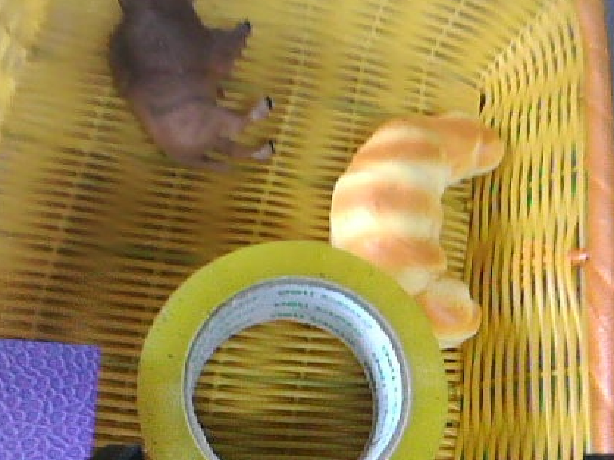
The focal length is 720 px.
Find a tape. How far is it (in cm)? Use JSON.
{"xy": [307, 282], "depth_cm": 27.5}
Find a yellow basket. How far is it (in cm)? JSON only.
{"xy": [50, 225], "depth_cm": 30.2}
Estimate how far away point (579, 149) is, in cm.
31.6
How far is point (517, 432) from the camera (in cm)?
29.7
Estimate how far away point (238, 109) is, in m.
0.33
